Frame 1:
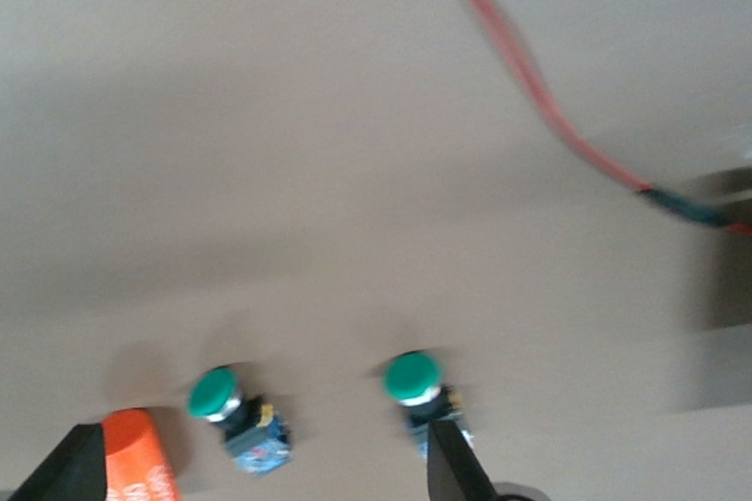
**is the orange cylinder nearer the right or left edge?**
Left.

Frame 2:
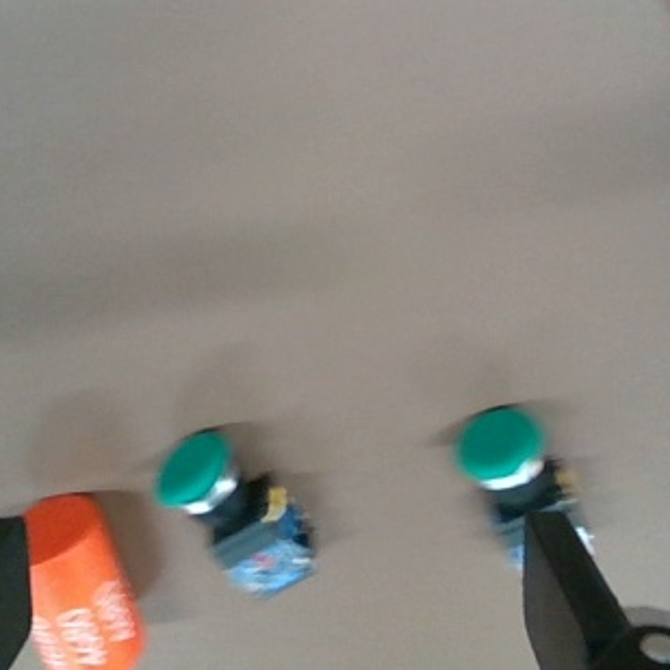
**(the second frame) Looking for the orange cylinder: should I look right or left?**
Left.

